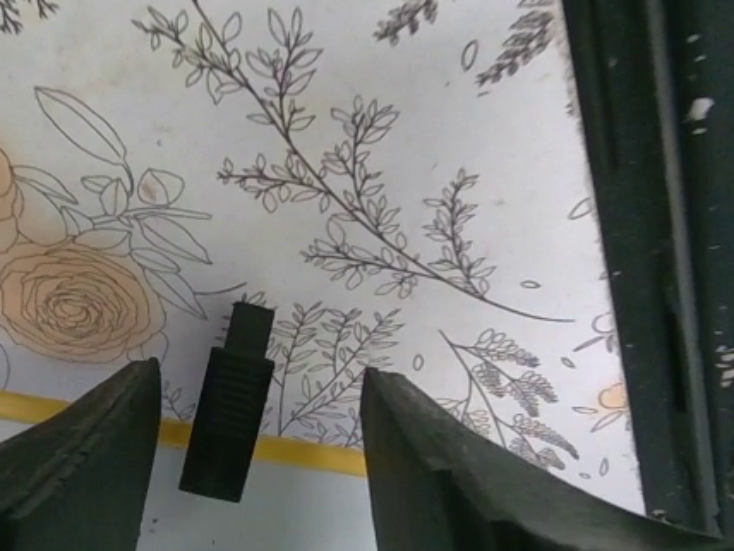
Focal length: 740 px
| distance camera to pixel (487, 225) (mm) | 156 |
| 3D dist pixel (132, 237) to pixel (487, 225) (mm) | 74 |
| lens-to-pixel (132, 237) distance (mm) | 151 |
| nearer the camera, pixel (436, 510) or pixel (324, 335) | pixel (436, 510) |
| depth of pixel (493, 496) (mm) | 82 |
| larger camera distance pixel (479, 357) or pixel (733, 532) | pixel (733, 532) |
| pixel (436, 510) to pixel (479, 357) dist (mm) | 103 |
